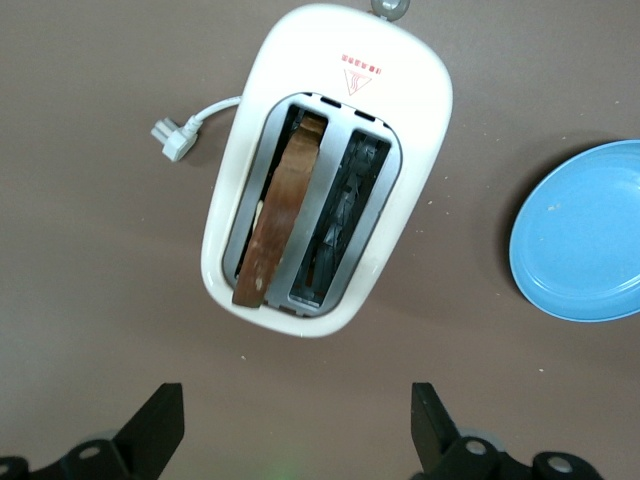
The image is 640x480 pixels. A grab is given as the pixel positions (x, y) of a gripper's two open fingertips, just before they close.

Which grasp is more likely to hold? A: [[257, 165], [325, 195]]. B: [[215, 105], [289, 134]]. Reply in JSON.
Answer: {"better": "A", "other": "misses"}

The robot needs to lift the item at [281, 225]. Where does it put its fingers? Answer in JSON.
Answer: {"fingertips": [[242, 215], [307, 239]]}

